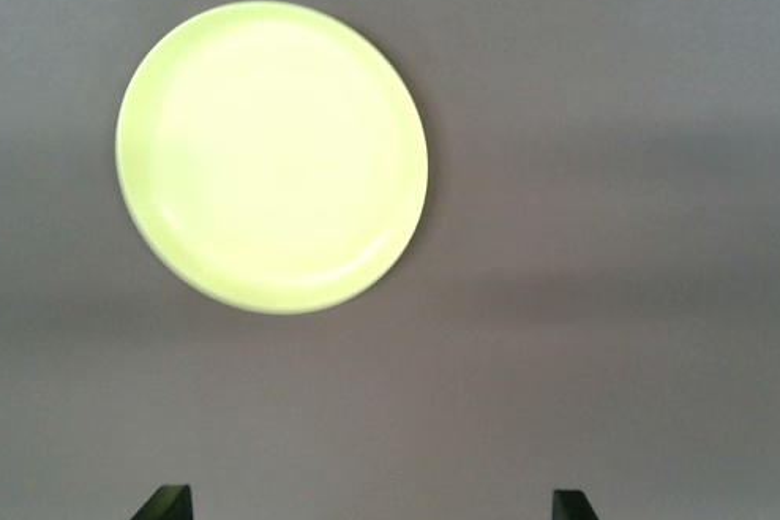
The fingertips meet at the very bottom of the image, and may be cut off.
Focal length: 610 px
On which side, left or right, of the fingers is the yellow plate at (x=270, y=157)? Pretty sure it's left.
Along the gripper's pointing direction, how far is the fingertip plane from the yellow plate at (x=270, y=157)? 9.0 inches or so.
